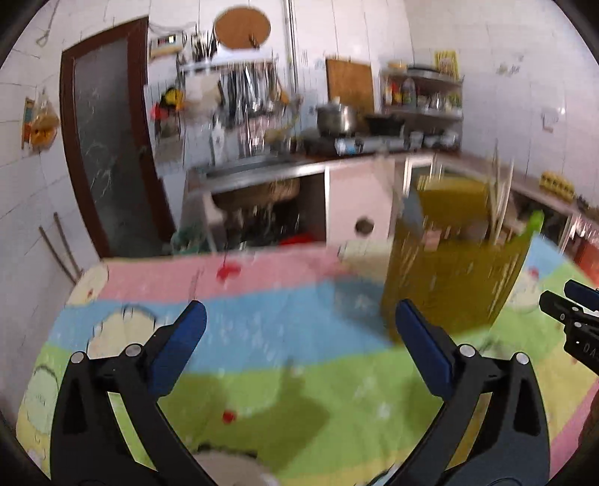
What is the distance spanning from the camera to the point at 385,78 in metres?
1.529

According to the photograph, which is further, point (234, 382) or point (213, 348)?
point (213, 348)

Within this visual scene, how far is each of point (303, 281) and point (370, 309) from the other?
10.0cm

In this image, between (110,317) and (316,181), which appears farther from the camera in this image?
(316,181)

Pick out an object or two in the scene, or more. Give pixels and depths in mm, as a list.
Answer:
- bench (262, 374): 203 mm

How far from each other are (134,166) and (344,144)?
48.61 inches

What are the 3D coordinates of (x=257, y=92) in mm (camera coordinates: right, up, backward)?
(-253, 876, -1177)

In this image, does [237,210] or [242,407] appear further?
[237,210]

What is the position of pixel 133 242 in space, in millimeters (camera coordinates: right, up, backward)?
(-1137, -30, -1285)

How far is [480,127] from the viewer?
1307 mm

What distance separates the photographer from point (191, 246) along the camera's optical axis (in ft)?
3.905

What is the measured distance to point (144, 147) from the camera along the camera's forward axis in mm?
1077

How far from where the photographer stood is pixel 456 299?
0.183 meters

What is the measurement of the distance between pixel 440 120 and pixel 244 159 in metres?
1.742

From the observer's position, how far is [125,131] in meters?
0.978

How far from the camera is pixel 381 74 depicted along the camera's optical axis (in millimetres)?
1519

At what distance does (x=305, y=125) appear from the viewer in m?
1.445

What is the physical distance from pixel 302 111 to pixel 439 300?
1.520 m
